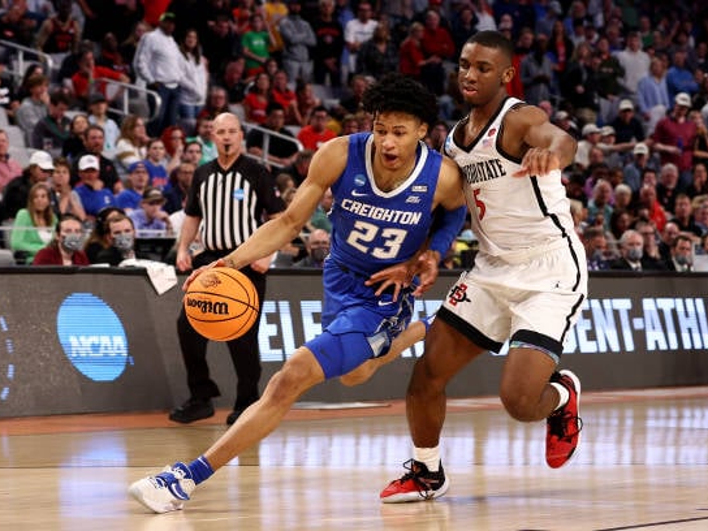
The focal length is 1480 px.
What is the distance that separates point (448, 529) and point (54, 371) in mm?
6170

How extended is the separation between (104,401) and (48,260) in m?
1.51

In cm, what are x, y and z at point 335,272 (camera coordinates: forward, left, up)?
(750, 10, -4)

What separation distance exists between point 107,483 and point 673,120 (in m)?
18.6

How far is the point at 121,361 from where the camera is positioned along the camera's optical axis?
12180 millimetres

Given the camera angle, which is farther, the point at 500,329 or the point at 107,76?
the point at 107,76

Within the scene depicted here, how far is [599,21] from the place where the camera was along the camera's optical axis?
28.0 meters

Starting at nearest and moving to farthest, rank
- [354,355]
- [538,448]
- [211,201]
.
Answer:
[354,355] < [538,448] < [211,201]

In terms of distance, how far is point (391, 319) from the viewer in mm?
7413

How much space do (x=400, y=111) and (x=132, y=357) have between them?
18.8 feet

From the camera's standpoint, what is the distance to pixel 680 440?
10.3 meters

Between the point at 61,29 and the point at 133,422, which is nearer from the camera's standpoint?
the point at 133,422

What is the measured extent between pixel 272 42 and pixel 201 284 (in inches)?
608

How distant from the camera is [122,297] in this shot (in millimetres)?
12305

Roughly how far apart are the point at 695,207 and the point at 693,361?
17.0 feet

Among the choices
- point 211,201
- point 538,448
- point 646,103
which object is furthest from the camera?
point 646,103

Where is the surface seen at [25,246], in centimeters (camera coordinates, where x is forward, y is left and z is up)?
(1384, 306, 18)

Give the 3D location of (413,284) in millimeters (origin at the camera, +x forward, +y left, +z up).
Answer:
(7545, -302, -96)

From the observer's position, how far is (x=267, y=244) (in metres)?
7.19

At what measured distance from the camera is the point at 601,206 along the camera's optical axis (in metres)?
20.4

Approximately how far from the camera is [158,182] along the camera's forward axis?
16.9 metres

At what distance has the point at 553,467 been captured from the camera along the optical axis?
780 cm

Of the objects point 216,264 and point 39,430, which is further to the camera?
point 39,430
